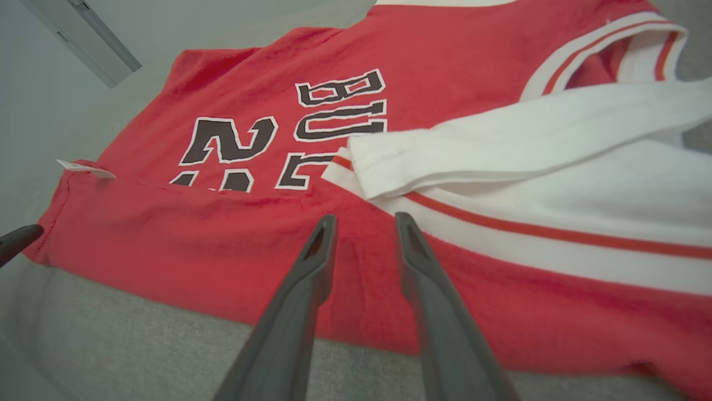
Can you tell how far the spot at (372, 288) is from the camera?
0.109 metres

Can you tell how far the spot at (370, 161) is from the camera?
0.115 metres

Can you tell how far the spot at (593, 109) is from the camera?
0.101 metres

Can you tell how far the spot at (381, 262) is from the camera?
0.114 metres

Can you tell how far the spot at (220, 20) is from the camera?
0.760 metres

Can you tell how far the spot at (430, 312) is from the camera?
0.069 metres

